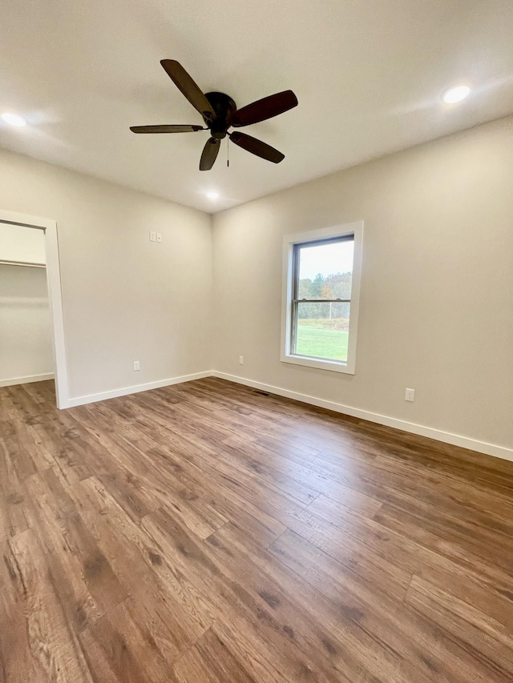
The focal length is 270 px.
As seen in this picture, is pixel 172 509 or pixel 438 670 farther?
pixel 172 509

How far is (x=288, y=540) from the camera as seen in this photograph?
4.69 feet

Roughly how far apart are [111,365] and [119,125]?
2643 mm

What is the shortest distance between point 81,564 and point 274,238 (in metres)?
3.60

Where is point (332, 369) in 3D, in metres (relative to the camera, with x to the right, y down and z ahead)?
(0.92, 0.34, 3.22)

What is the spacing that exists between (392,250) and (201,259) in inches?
113

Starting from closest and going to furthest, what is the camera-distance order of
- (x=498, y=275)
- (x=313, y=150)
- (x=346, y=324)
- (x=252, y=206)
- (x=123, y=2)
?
(x=123, y=2) → (x=498, y=275) → (x=313, y=150) → (x=346, y=324) → (x=252, y=206)

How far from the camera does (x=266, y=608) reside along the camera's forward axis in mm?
1099

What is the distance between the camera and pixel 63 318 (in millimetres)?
3129

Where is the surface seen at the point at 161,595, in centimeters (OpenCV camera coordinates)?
(-41, 109, 115)

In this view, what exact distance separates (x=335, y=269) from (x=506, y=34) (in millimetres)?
1995

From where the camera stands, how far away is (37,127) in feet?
7.54

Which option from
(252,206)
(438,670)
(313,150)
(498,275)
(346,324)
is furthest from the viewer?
(252,206)

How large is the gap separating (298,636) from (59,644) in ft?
2.86

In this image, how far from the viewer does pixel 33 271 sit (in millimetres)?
4320

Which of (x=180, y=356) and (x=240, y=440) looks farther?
(x=180, y=356)

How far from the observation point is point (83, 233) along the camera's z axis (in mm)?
3205

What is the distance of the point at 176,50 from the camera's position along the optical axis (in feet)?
5.24

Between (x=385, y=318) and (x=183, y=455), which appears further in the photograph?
(x=385, y=318)

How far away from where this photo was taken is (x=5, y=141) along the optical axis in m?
2.52

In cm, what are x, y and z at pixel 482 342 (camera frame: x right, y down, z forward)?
(193, 1, 227)

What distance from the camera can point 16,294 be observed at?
164 inches

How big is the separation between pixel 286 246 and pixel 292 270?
1.05ft
